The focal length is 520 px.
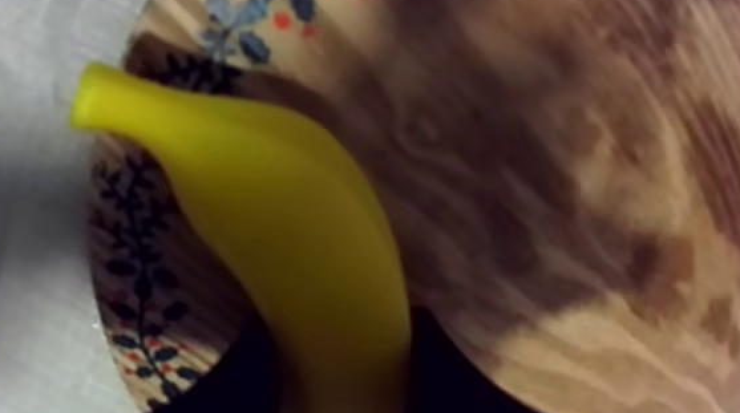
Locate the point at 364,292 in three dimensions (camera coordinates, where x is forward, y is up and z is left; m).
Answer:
(0.101, -0.017, 0.001)

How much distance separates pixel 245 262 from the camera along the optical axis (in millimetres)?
99

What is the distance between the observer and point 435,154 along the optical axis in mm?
118

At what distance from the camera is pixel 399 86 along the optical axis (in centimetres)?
11.0

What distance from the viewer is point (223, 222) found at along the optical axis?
0.312 feet

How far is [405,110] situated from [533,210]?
4.3 centimetres

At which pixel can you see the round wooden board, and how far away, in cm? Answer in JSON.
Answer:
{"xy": [563, 158], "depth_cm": 12.2}

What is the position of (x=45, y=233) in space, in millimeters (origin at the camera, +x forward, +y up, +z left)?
(122, -7, 89)

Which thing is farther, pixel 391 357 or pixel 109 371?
pixel 109 371

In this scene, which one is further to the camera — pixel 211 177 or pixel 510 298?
pixel 510 298

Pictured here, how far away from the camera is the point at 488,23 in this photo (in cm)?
10.5

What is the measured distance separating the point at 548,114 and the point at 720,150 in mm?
59

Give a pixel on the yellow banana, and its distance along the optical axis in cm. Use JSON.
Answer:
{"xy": [284, 251], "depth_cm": 9.6}

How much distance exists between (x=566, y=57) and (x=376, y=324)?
0.241 feet

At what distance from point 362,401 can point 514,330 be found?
57mm

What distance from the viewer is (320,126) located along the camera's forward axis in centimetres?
10.7

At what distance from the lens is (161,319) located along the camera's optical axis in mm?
125

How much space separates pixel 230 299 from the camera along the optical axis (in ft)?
0.412
